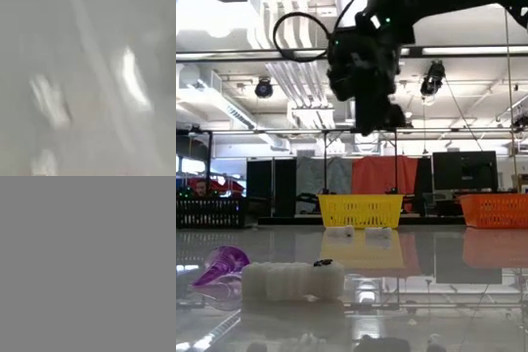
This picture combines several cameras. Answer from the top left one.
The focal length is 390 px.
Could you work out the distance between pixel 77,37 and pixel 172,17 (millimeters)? 60 millimeters or so.
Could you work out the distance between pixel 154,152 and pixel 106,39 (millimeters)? 78 millimeters or so.
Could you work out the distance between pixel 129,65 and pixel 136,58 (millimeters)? 6 millimeters or so.
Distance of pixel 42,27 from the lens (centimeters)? Around 26.5 centimeters.
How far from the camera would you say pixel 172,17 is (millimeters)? 239 millimeters or so.
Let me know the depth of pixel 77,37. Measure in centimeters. 25.8 centimeters or so.
